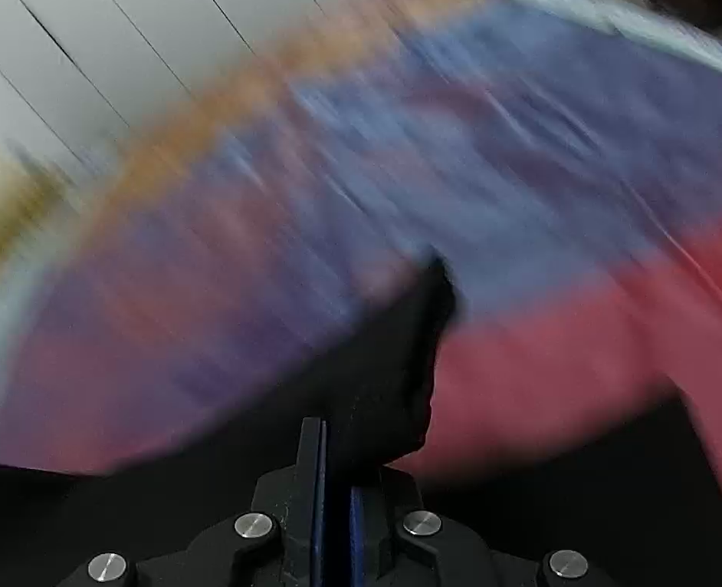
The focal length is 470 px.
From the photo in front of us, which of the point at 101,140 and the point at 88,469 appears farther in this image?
the point at 101,140

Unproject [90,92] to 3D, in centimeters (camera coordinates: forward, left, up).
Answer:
(201.3, 138.6, 106.5)

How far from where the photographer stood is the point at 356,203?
0.468m

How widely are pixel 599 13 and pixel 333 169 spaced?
0.422 meters

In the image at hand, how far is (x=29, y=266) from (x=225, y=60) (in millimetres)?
1453

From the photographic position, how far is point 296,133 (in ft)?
2.292

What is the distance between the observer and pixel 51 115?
2.041 m

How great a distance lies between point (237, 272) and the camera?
20.36 inches

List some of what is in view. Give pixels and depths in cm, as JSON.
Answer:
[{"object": "pants", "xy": [388, 366], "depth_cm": 13.5}, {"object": "bed cover", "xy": [595, 212], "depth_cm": 30.0}]

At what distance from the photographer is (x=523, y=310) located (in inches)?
11.13

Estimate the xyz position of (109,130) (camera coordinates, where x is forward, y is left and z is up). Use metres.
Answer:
(2.175, 1.331, 0.891)

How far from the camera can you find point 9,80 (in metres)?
1.840

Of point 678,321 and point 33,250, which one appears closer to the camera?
point 678,321

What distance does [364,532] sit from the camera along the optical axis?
3.03 inches

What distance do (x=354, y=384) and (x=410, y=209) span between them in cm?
29.5

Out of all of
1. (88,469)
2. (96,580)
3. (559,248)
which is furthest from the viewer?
(88,469)

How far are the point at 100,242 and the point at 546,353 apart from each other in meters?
1.004

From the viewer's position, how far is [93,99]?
2.045 meters
